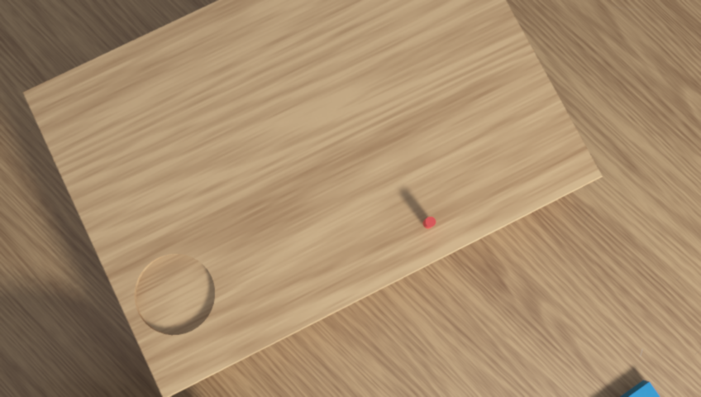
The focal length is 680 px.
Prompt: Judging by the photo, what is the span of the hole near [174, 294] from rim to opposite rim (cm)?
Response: 3.6cm

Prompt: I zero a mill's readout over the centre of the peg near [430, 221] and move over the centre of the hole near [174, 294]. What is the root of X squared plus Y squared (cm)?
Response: 11.7cm

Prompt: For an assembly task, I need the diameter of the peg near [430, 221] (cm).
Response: 0.5cm

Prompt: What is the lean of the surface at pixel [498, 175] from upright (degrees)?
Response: 90 degrees

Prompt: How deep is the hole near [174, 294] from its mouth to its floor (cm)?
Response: 0.3cm

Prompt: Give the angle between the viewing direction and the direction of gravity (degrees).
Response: 7 degrees

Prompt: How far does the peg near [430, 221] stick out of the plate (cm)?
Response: 1.0cm

